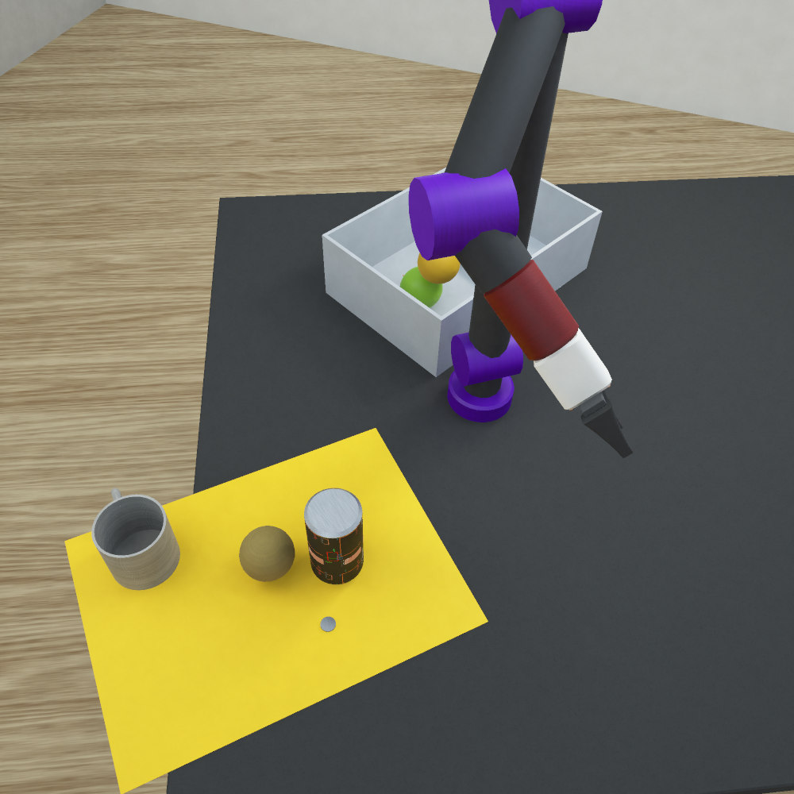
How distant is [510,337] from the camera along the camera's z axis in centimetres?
101.7

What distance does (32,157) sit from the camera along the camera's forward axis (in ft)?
10.114

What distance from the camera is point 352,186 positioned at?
118.19 inches

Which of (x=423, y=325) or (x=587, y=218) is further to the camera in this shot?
(x=587, y=218)

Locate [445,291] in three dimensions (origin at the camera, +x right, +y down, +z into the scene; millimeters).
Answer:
(83, -180, 1265)

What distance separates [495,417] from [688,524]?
294 millimetres

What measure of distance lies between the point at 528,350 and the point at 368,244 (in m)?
0.630

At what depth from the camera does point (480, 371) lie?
1011 millimetres

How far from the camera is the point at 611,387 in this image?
3.729 feet

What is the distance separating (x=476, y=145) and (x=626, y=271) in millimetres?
741

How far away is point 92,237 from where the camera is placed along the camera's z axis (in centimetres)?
275.8

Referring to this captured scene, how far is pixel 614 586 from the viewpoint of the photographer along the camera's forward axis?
0.924 metres

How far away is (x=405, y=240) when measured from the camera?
4.348ft

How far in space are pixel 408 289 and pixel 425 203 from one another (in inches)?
21.37

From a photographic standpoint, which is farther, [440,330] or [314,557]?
[440,330]

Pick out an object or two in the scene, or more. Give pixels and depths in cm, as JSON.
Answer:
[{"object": "mug", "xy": [131, 536], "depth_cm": 94.9}, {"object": "ball", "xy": [267, 553], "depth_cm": 87.3}]

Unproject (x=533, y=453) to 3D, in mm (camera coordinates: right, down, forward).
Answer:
(192, 80, 1053)

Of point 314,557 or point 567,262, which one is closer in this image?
point 314,557
